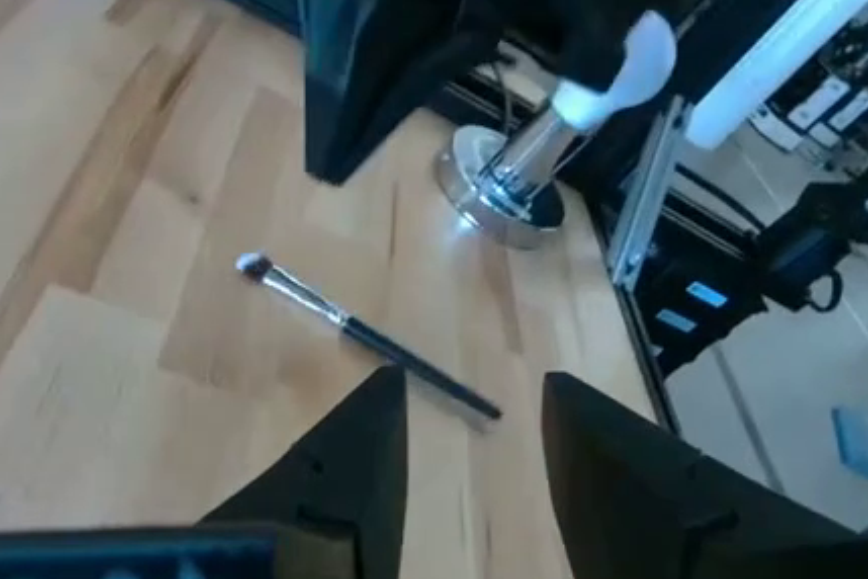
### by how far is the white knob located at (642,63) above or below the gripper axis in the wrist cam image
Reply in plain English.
The up/down offset of the white knob located at (642,63) from the tool axis, in the tool frame, is 4.6 centimeters up.

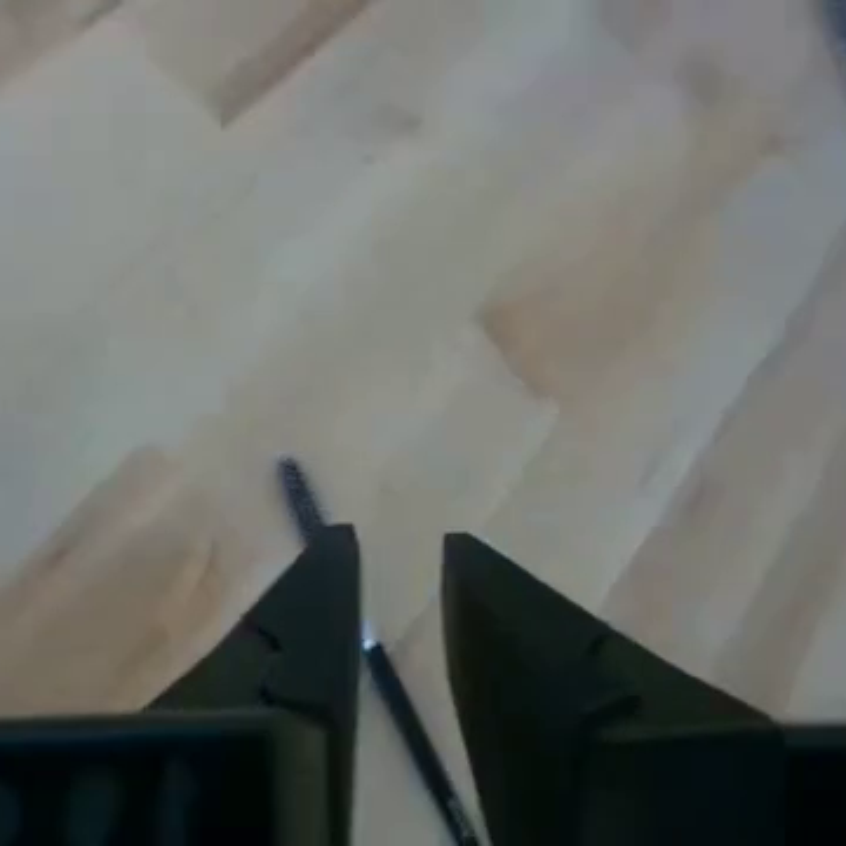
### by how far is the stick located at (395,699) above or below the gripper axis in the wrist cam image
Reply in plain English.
The up/down offset of the stick located at (395,699) from the tool axis, in the tool frame, is 7.9 centimeters down.

